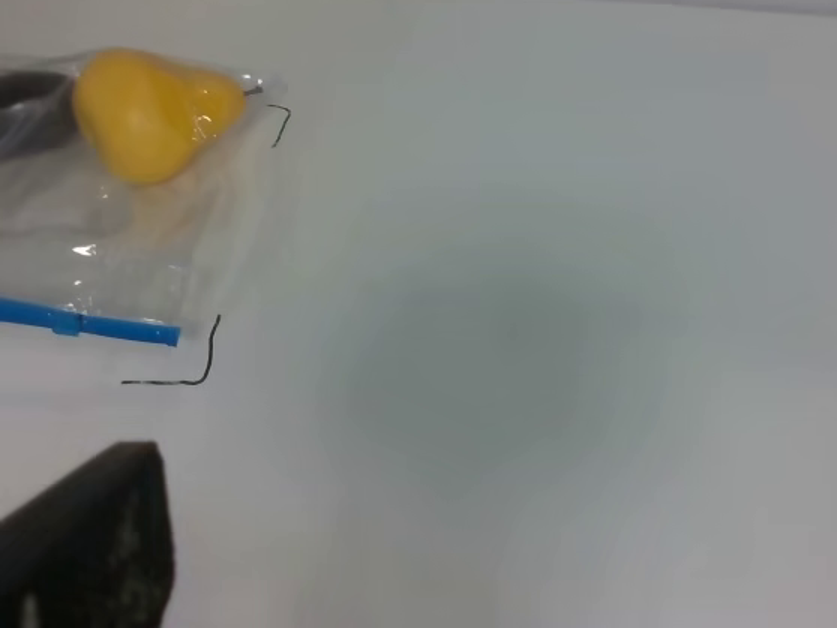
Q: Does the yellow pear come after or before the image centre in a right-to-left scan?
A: after
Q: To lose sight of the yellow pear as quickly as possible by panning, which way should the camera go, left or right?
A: right
